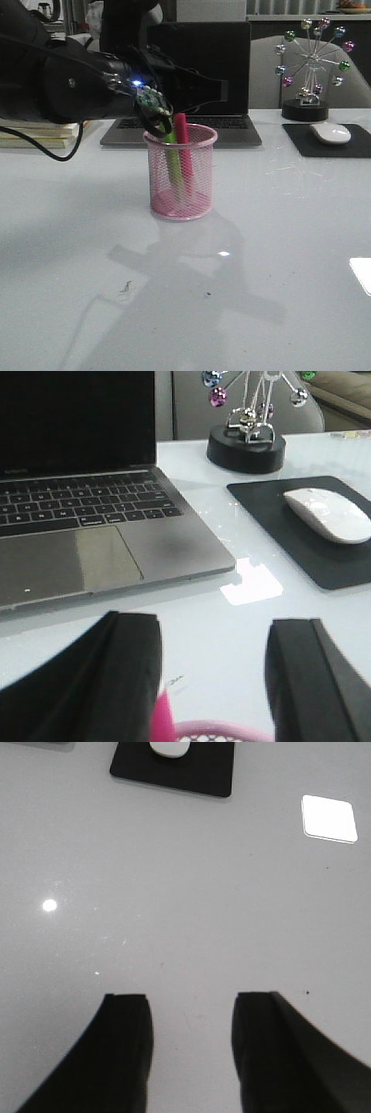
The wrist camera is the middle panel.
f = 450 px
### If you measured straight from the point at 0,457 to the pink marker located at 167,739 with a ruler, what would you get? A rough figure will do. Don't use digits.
Seventeen inches.

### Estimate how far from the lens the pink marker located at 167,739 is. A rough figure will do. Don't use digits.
Five inches.

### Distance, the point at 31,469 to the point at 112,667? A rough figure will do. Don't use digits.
Seventeen inches.

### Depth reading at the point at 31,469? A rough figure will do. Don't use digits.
Nineteen inches.

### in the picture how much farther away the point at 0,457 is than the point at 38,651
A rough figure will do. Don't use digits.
Seven inches.

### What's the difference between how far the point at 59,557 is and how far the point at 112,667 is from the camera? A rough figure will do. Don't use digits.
Eleven inches.

